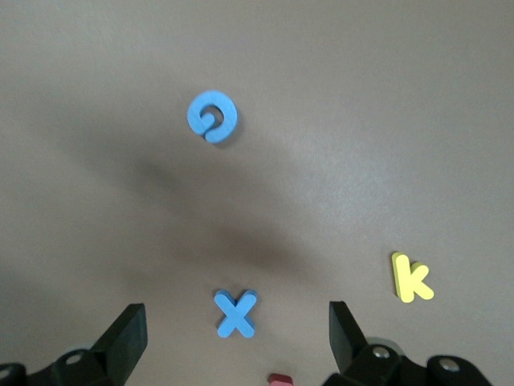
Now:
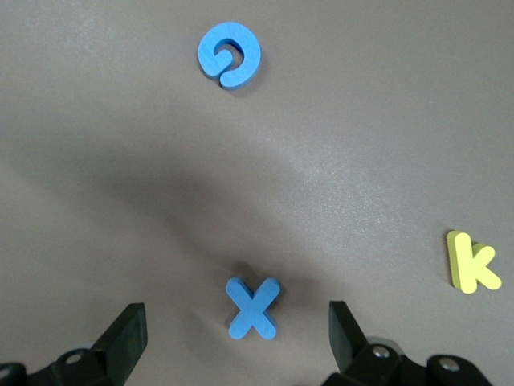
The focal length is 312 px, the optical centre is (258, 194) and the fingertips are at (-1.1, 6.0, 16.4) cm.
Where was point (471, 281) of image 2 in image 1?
[409, 293]
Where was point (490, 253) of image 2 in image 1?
[424, 271]
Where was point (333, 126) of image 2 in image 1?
[296, 170]
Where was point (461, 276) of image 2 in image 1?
[401, 289]
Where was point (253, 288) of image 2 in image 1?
[236, 298]
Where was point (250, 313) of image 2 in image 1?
[234, 317]
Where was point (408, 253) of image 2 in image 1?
[360, 270]
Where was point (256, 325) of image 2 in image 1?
[239, 327]
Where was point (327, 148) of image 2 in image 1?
[291, 187]
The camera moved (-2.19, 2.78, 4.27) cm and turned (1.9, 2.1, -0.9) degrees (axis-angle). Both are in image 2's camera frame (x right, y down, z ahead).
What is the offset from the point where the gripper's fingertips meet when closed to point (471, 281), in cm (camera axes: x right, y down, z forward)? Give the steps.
Match in image 1: (409, 293)
Lens distortion: small
With the camera's turn undone = (409, 293) rotated by (-1.9, -2.1, 0.9) degrees = (395, 305)
Shift in x = 395 - 471 = -76 px
Pixels from centre = 395 - 258 = 137 px
Depth = (focal length * move right - pixels from centre * move ahead) / shift = (312 * (-2.19) - 137 * 4.27) / (-76) = (-683.28 - 584.99) / (-76) = -1268.27 / (-76) = 16.7 cm
Right of the camera = (x - centre x) * depth / focal length = (471 - 258) * 16.7 / 312 = 11.4 cm
Down from the camera = (y - centre y) * depth / focal length = (281 - 194) * 16.7 / 312 = 4.7 cm
From the fingertips = (right, down, depth) - fingertips = (11.4, 4.7, 16.7) - (-1.1, 6.0, 16.4) = (12.5, -1.3, 0.3) cm
If I closed now, would that point be between the fingertips? no
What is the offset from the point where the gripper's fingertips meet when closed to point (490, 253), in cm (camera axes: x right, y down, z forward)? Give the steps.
Match in image 1: (424, 271)
Lens distortion: small
With the camera's turn undone = (424, 271) rotated by (-1.9, -2.1, 0.9) degrees = (410, 283)
Shift in x = 410 - 490 = -80 px
Pixels from centre = 410 - 258 = 152 px
Depth = (focal length * move right - pixels from centre * move ahead) / shift = (312 * (-2.19) - 152 * 4.27) / (-80) = (-683.28 - 649.04) / (-80) = -1332.32 / (-80) = 16.7 cm
Right of the camera ≈ 12.6 cm
Down from the camera ≈ 3.2 cm
From the fingertips = (right, down, depth) - fingertips = (12.6, 3.2, 16.7) - (-1.1, 6.0, 16.4) = (13.7, -2.8, 0.3) cm
If I closed now, would that point be between the fingertips? no
